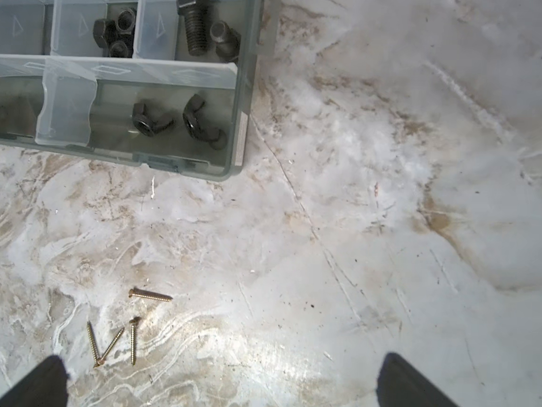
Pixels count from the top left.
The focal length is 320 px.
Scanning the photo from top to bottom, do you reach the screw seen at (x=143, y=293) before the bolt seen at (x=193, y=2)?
No
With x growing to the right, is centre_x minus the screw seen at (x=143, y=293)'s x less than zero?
No
